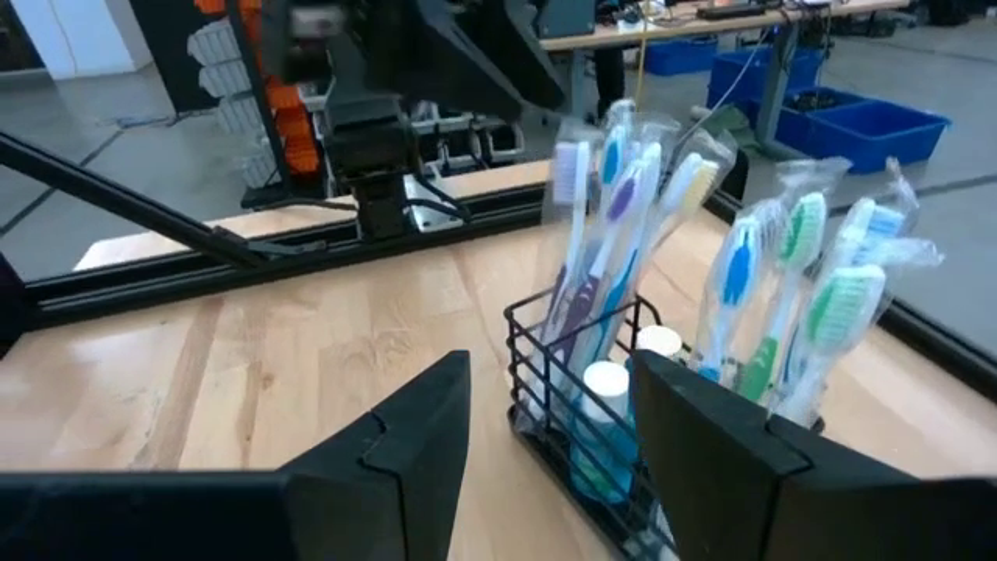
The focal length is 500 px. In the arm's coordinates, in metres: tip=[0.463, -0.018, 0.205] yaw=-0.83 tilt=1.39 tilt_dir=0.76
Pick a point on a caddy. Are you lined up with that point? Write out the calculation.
Caddy: at (584, 396)
Going straight down, the gripper lands: below the image
Error right in the image: about 0.020 m
Error up in the image: about 0.100 m
Image right, in the arm's axes = (cos(yaw), sin(yaw)) = (cos(-0.83), sin(-0.83)) = (0.675, -0.738)
Image up, in the arm's axes = (-sin(yaw), cos(yaw)) = (0.738, 0.675)
Move = error right * image right + error up * image up = 0.020 * (0.675, -0.738) + 0.100 * (0.738, 0.675) = (0.087, 0.053) m
New position = tip + move = (0.463, -0.018) + (0.087, 0.053) = (0.550, 0.035) m
Length of the move = sqrt(0.087^2 + 0.053^2) = 0.102 m
Lined up (within 0.02 m)? 0.102 >= 0.02, so no
